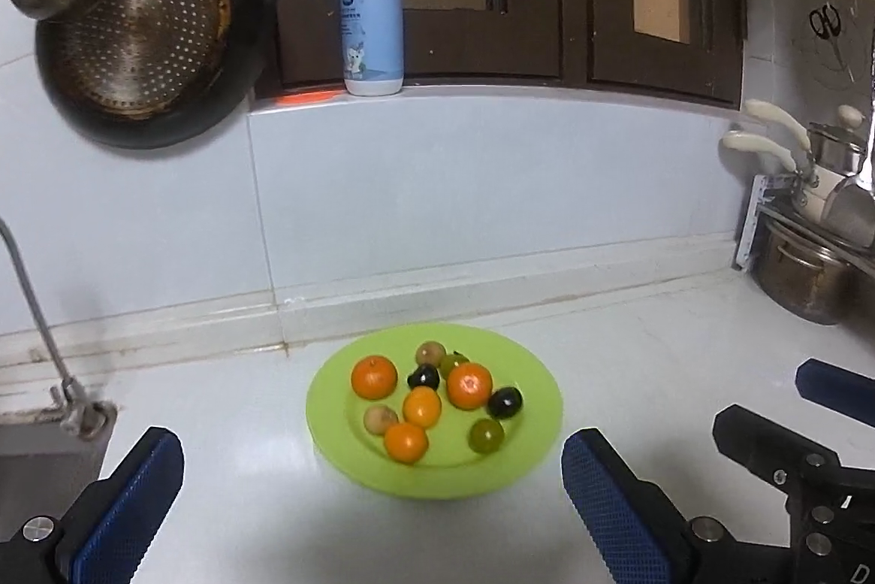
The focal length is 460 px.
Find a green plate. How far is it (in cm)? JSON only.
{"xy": [451, 470], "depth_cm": 32.6}
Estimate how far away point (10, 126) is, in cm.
32.8
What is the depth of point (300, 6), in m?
0.40
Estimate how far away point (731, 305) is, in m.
0.50
